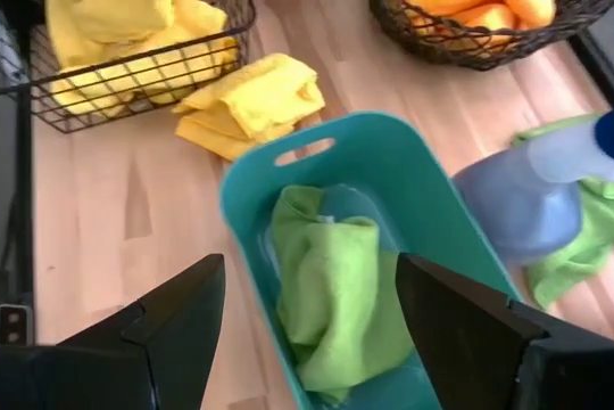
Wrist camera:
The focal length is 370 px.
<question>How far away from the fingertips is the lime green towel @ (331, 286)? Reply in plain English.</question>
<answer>Distance from the fingertips to the lime green towel: 0.177 m.</answer>
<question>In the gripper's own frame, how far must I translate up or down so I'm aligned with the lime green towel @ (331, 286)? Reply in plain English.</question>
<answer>Shift 0.099 m down.</answer>
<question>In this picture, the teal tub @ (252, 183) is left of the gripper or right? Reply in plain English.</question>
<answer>The teal tub is positioned to the gripper's left.</answer>
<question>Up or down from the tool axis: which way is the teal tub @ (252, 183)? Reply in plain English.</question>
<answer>The gripper should go down.</answer>
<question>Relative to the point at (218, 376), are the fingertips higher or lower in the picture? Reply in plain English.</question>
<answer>In the picture, the fingertips appear higher than the point at (218, 376).</answer>
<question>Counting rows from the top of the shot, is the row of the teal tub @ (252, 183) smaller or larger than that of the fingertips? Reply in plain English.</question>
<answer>The row number is smaller for the teal tub @ (252, 183).</answer>
